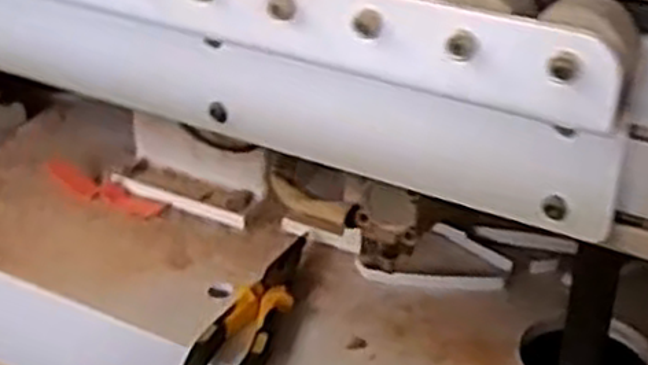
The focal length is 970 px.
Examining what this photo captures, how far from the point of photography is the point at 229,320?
0.720 metres

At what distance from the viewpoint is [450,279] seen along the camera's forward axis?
77.4cm

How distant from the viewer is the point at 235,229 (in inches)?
33.23

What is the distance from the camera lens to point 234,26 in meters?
0.524

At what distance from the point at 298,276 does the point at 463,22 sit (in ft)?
1.209

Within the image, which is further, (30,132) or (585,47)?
(30,132)

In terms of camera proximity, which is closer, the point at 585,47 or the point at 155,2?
the point at 585,47

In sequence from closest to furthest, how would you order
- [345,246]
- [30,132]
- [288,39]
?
[288,39] → [345,246] → [30,132]

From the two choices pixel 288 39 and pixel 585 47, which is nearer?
pixel 585 47

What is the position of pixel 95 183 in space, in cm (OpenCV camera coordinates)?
(-21.3, 0.1, 91.4)

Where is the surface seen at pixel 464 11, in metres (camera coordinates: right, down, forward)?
(0.066, -0.080, 0.453)

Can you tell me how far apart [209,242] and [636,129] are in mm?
445

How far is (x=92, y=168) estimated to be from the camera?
0.948m

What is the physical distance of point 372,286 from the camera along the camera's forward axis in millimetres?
777

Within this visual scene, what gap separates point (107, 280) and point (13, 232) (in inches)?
4.76

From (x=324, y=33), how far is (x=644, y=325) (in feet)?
1.253

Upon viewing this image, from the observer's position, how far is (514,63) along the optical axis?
1.454ft

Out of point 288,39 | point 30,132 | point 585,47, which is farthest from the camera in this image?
point 30,132

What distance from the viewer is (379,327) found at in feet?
2.420

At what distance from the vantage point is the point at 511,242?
2.681 ft

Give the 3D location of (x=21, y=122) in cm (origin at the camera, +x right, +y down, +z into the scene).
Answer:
(-31.0, -6.1, 101.0)

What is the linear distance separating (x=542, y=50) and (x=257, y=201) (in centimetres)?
46.3

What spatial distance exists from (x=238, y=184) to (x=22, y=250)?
0.194 meters
